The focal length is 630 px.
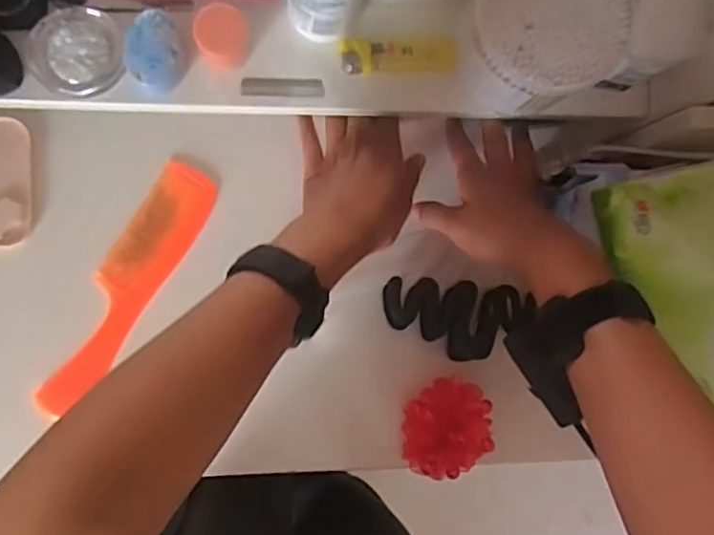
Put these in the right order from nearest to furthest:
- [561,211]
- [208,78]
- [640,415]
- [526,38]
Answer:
[640,415]
[526,38]
[208,78]
[561,211]

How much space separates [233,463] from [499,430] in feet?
2.583

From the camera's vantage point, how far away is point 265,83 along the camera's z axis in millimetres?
450

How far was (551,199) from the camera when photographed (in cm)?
51.2

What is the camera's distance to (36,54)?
1.370ft

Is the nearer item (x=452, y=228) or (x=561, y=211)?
(x=452, y=228)

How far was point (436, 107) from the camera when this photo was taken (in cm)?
46.5

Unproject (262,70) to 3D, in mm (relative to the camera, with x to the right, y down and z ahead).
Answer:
(-67, -140, 445)

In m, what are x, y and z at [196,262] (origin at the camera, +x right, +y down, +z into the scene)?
(-0.129, -0.004, 0.505)

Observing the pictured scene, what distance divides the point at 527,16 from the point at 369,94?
0.391 ft

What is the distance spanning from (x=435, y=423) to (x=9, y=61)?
1.305 feet

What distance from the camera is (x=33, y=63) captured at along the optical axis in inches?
16.51

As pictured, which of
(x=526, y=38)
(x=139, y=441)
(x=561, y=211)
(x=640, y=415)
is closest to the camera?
(x=139, y=441)

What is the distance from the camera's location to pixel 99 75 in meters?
0.426

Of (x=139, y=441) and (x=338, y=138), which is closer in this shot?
(x=139, y=441)

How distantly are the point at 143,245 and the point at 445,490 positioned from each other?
89.4cm

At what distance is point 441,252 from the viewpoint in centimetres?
51.6

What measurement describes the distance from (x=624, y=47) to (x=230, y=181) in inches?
11.91

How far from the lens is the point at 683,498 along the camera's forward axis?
27.5cm

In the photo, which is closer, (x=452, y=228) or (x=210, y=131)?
(x=452, y=228)

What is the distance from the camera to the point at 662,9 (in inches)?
15.74

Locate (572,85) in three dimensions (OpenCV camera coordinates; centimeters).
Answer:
(13.7, -11.6, 39.9)

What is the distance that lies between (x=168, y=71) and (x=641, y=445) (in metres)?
0.358
